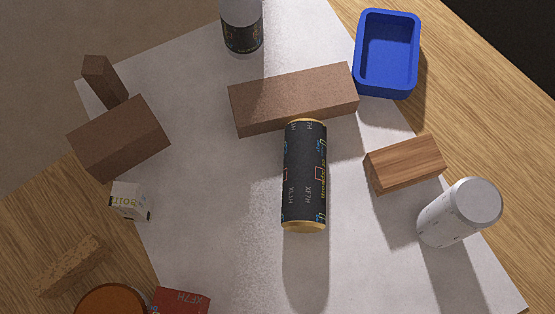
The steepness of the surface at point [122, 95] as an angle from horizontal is 90 degrees.
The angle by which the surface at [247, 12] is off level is 61 degrees.
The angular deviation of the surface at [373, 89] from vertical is 0 degrees.
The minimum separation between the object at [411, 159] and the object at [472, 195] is 3.3 cm.
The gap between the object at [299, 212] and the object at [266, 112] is 0.6 cm.
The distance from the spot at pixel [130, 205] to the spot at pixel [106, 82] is 15.5 cm.
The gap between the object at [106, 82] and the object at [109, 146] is 2.4 cm.
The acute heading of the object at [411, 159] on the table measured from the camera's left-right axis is 19 degrees.
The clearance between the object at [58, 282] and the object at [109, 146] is 7.0 cm.
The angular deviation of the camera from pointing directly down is 19 degrees.
